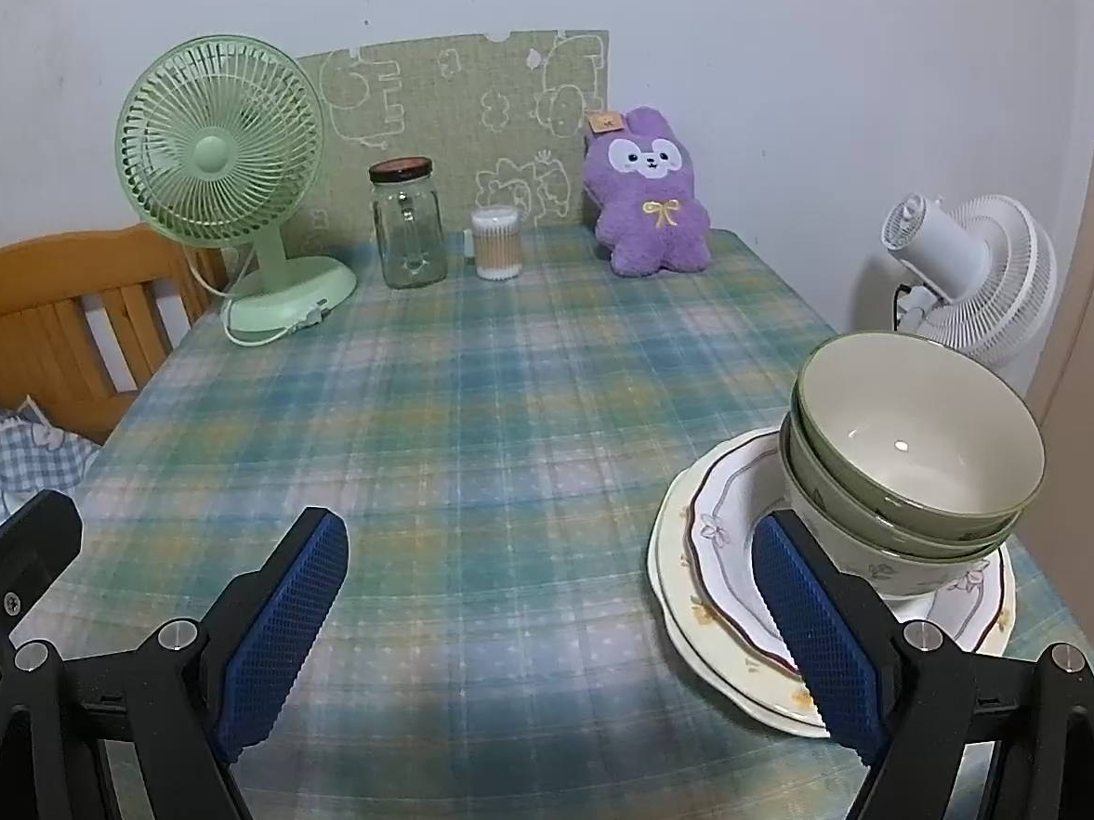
Q1. After a horizontal mirror of the image, is the green fan seen at (228,171) found to the right or left of the cotton swab cup?
A1. right

Q2. Should a gripper that must stay clear of the purple plush avoid moving left from the green fan seen at (228,171), as seen by the camera?
A2. no

Q3. If the camera wanted to lean toward the white fan seen at (971,273), which way would it lean, right or left?
A3. right

Q4. If you cut out the white fan seen at (971,273) and the cotton swab cup and pasted them in a row reversing their left-to-right order, which would be leftmost, the cotton swab cup or the white fan seen at (971,273)?
A4. the white fan

